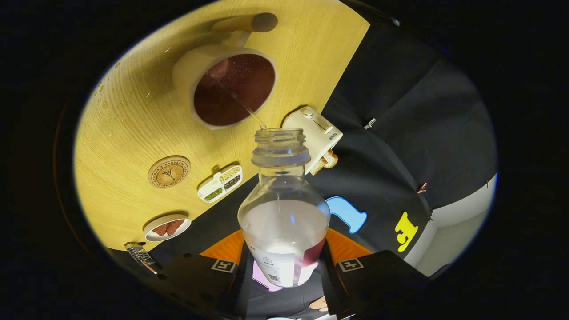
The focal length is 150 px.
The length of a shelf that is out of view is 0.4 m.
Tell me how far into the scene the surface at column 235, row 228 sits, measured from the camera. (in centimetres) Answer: 59.2 centimetres
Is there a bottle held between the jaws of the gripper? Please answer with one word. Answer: Yes
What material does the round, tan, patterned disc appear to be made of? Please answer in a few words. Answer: Wood or cork
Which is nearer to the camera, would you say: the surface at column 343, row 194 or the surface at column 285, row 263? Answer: The surface at column 285, row 263
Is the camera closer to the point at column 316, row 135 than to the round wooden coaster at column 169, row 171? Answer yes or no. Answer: No
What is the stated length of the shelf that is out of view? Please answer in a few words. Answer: 0.4 m
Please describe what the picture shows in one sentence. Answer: A gripper holds a clear bottle near a pale cup with a dark reddish interior, with a light wood-grain surface, a black surface and various small objects in view.
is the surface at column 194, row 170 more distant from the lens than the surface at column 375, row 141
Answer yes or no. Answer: No
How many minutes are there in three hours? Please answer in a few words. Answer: 180 minutes
